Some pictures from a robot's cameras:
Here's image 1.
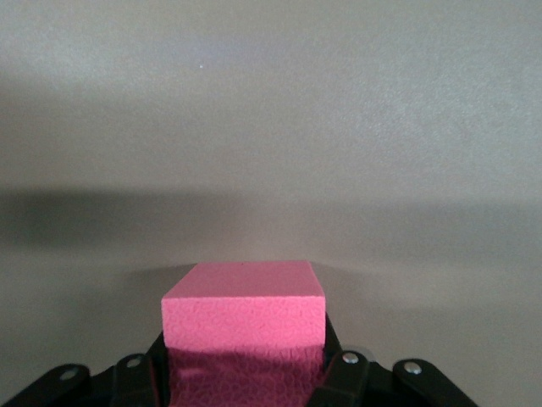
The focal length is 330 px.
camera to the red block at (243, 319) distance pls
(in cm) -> 12.3 cm.
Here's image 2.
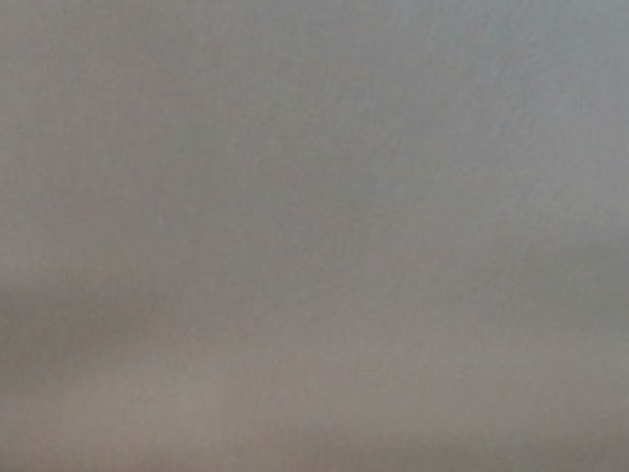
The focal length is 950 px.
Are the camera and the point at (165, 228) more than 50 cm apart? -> No.
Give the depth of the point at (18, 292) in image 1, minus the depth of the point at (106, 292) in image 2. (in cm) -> -10.4 cm.
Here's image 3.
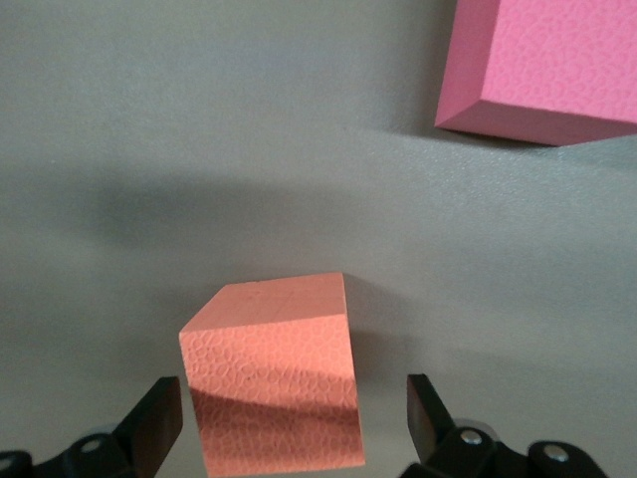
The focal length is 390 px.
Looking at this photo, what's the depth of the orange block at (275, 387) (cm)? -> 12.9 cm.
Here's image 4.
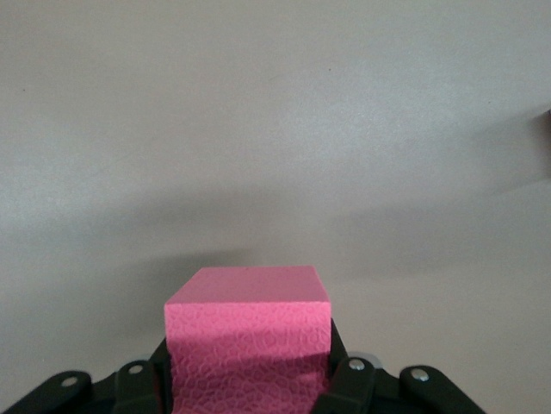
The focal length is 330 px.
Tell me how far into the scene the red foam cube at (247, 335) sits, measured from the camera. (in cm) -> 13.3 cm.
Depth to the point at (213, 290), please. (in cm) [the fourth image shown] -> 14.9 cm.
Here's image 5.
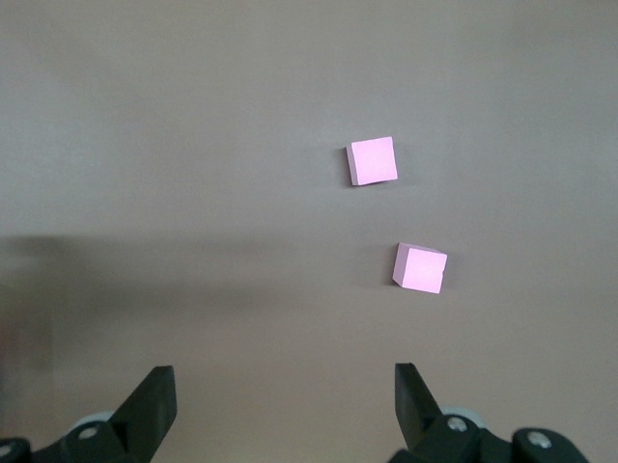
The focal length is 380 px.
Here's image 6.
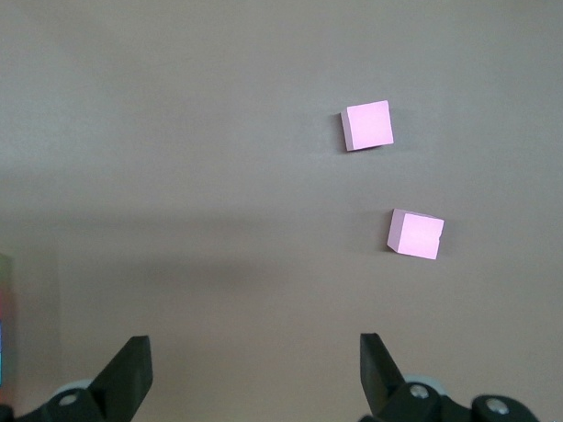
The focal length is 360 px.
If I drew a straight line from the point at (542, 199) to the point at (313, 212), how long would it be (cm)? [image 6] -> 37.9 cm.
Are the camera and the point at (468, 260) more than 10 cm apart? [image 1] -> Yes.
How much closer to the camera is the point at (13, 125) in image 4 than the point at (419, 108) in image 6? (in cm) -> 27.2 cm.
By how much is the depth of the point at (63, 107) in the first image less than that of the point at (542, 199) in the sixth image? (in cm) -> 41.8 cm.
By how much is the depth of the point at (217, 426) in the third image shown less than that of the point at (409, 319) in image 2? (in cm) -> 15.9 cm.
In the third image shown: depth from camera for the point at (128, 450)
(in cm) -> 11.0 cm.
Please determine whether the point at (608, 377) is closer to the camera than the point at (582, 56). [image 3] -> No.
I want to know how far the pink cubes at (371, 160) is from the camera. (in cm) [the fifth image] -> 55.2 cm.
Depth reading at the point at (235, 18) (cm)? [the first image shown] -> 16.0 cm.
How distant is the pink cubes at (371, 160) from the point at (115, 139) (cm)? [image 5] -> 39.9 cm.
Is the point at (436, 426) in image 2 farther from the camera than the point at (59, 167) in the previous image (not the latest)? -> No.
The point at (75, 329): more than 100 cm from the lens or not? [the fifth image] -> No.
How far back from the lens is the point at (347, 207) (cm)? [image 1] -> 17.2 cm.
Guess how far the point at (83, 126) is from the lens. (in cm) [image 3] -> 18.6 cm.
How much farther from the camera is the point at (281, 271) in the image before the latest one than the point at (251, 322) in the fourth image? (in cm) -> 48.5 cm.
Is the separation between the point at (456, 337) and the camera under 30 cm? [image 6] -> No.
